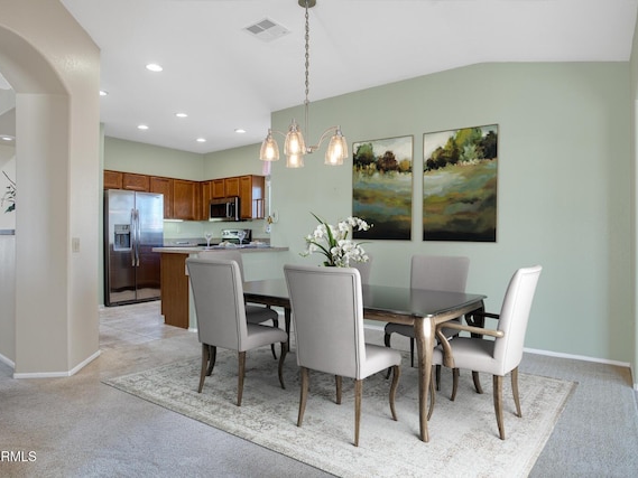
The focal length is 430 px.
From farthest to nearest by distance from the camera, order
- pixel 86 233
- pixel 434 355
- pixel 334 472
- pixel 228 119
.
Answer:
1. pixel 228 119
2. pixel 86 233
3. pixel 434 355
4. pixel 334 472

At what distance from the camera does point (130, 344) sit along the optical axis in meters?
4.24

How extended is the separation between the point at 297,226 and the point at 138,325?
226 cm

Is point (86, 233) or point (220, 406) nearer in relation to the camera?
point (220, 406)

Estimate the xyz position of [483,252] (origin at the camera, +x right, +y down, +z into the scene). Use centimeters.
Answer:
(158, 13, 416)

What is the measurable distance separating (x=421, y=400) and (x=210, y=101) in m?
4.31

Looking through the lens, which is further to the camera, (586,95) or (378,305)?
(586,95)

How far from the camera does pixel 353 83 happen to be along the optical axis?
4.72m

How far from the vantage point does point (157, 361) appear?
12.1 feet

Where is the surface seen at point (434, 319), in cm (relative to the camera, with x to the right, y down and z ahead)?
(61, 43, 228)

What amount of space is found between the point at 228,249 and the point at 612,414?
413 centimetres

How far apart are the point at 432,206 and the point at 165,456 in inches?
130

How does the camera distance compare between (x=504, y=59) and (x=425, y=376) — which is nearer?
(x=425, y=376)

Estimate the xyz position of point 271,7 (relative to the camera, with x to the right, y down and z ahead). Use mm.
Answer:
(-344, -1695, 3155)

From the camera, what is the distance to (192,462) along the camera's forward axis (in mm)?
2041

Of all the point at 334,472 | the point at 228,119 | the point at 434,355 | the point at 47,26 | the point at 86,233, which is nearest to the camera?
the point at 334,472

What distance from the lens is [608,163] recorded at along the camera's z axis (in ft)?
11.8

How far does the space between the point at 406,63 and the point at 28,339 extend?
4.00 m

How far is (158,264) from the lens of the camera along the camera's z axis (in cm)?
695

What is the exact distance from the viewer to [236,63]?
4138 millimetres

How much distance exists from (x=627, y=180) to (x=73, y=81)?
4498mm

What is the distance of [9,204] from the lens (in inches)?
230

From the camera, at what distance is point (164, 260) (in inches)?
205
